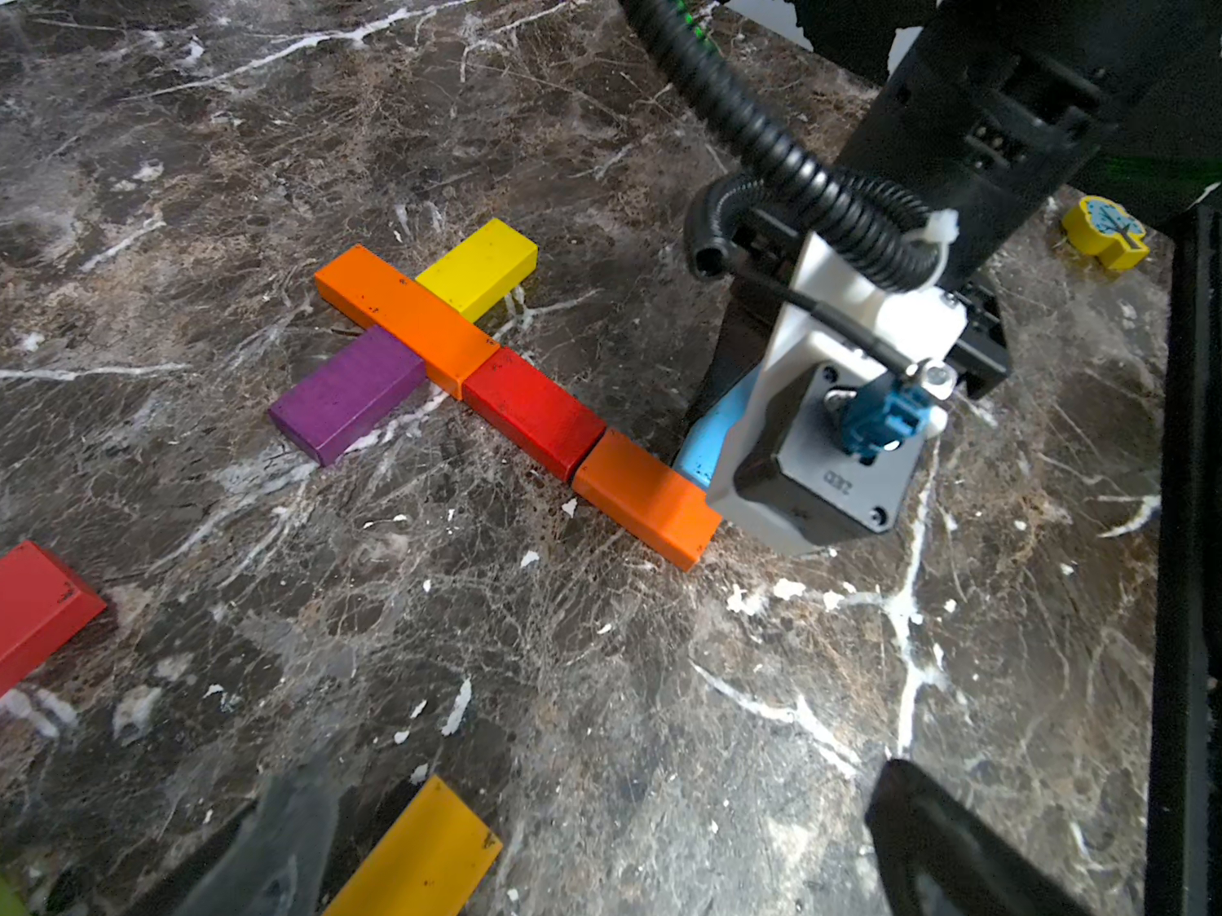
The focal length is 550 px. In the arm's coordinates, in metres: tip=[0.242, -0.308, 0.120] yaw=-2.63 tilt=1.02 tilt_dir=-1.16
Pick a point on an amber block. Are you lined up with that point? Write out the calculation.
Amber block: pixel (407, 879)
Where the gripper would land if lowered straight down: (543, 806)
Error right in the picture ≈ -0.040 m
Error up in the picture ≈ -0.018 m
Picture right, in the arm's axes = (cos(yaw), sin(yaw)) = (cos(-2.63), sin(-2.63)) = (-0.872, -0.490)
Picture up, in the arm's axes = (-sin(yaw), cos(yaw)) = (0.490, -0.872)
Move = error right · picture right + error up · picture up = -0.040 · (-0.872, -0.490) + (-0.018) · (0.490, -0.872) = (0.026, 0.035) m
Goal = tip + move = (0.242, -0.308) + (0.026, 0.035) = (0.268, -0.273) m
Length of the move = √(0.026² + 0.035²) = 0.044 m
Lined up (within 0.02 m)? 0.044 ≥ 0.02, so no
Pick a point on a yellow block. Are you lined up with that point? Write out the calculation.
Yellow block: pixel (478, 268)
Where the gripper would land if lowered straight down: (543, 806)
Error right in the picture ≈ -0.043 m
Error up in the picture ≈ 0.218 m
Picture right, in the arm's axes = (cos(yaw), sin(yaw)) = (cos(-2.63), sin(-2.63)) = (-0.872, -0.490)
Picture up, in the arm's axes = (-sin(yaw), cos(yaw)) = (0.490, -0.872)
Move = error right · picture right + error up · picture up = -0.043 · (-0.872, -0.490) + 0.218 · (0.490, -0.872) = (0.144, -0.169) m
Goal = tip + move = (0.242, -0.308) + (0.144, -0.169) = (0.386, -0.477) m
Length of the move = √(0.144² + (-0.169)²) = 0.222 m
Lined up (within 0.02 m)? 0.222 ≥ 0.02, so no
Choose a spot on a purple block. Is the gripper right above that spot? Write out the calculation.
Purple block: pixel (346, 393)
Where the gripper would land if lowered straight down: (543, 806)
Error right in the picture ≈ -0.089 m
Error up in the picture ≈ 0.140 m
Picture right, in the arm's axes = (cos(yaw), sin(yaw)) = (cos(-2.63), sin(-2.63)) = (-0.872, -0.490)
Picture up, in the arm's axes = (-sin(yaw), cos(yaw)) = (0.490, -0.872)
Move = error right · picture right + error up · picture up = -0.089 · (-0.872, -0.490) + 0.140 · (0.490, -0.872) = (0.146, -0.078) m
Goal = tip + move = (0.242, -0.308) + (0.146, -0.078) = (0.388, -0.386) m
Length of the move = √(0.146² + (-0.078)²) = 0.166 m
Lined up (within 0.02 m)? 0.166 ≥ 0.02, so no
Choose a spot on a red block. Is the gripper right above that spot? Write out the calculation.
Red block: pixel (535, 414)
Where the gripper would land if lowered straight down: (543, 806)
Error right in the picture ≈ -0.010 m
Error up in the picture ≈ 0.139 m
Picture right, in the arm's axes = (cos(yaw), sin(yaw)) = (cos(-2.63), sin(-2.63)) = (-0.872, -0.490)
Picture up, in the arm's axes = (-sin(yaw), cos(yaw)) = (0.490, -0.872)
Move = error right · picture right + error up · picture up = -0.010 · (-0.872, -0.490) + 0.139 · (0.490, -0.872) = (0.077, -0.116) m
Goal = tip + move = (0.242, -0.308) + (0.077, -0.116) = (0.319, -0.424) m
Length of the move = √(0.077² + (-0.116)²) = 0.139 m
Lined up (within 0.02 m)? 0.139 ≥ 0.02, so no
